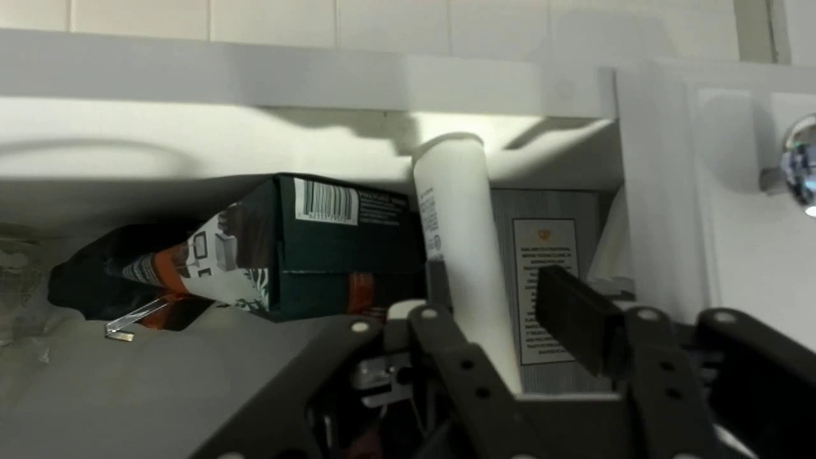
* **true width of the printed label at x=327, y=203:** 0.7 inches
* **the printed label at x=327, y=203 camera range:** 8.7 inches
